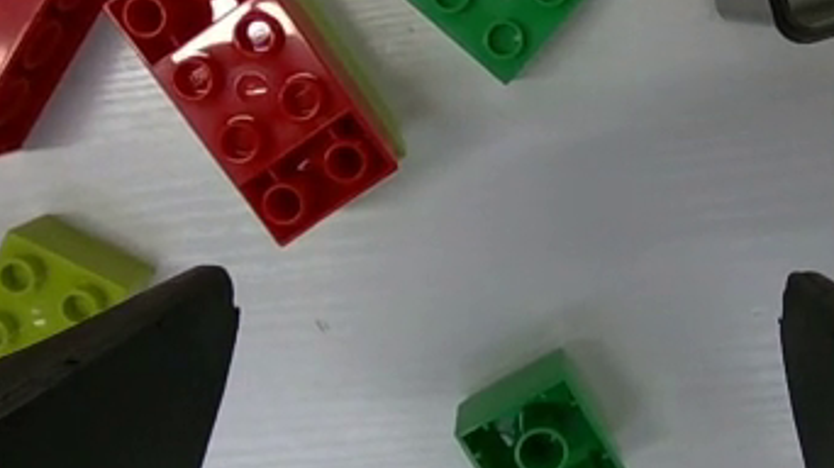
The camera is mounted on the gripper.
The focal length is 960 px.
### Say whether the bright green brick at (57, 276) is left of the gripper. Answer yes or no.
Yes

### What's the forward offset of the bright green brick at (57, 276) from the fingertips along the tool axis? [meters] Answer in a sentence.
The remaining forward travel before the fingers are even with the bright green brick at (57, 276) is 0.044 m.

